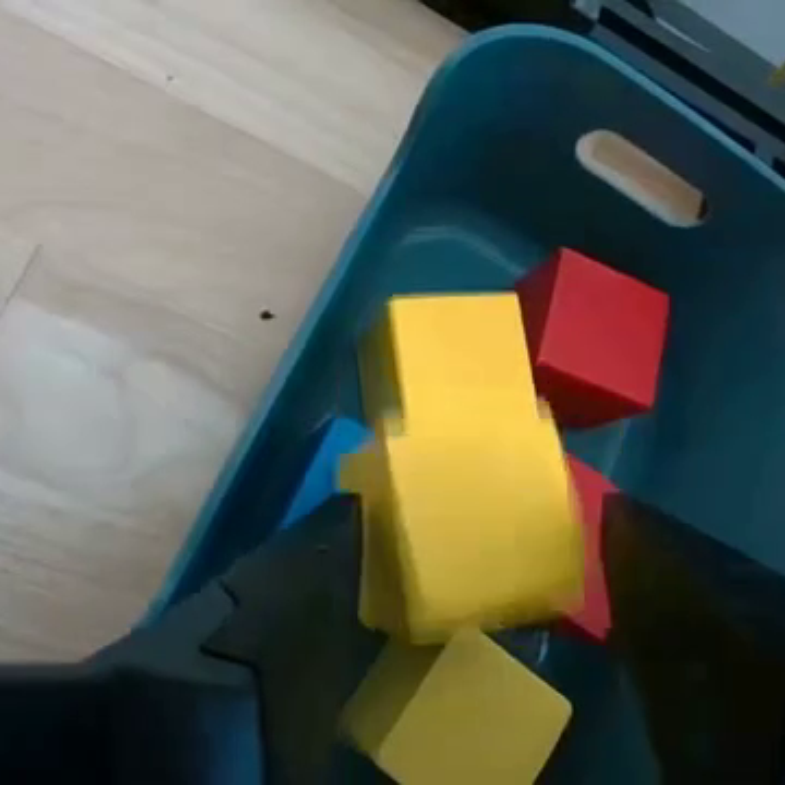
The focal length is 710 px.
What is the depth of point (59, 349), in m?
0.148
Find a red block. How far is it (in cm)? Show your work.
Location: (592, 308)
Opposite edges: (585, 258), (617, 418)
Apparent size = √((617 - 585)² + (418 - 258)²) = 163 px
Real size ≈ 3.8 cm
Distance = focal length × real size / apparent size = 710 × 3.8 / 163 = 16.6 cm
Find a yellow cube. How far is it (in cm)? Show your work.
Location: (441, 356)
Opposite edges: (438, 295), (450, 414)
Apparent size = √((450 - 438)² + (414 - 295)²) = 120 px
Real size ≈ 2.5 cm
Distance = focal length × real size / apparent size = 710 × 2.5 / 120 = 14.8 cm
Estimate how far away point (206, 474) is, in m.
0.153
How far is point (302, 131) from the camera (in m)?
0.177
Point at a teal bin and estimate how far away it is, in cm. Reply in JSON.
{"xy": [489, 197], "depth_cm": 17.3}
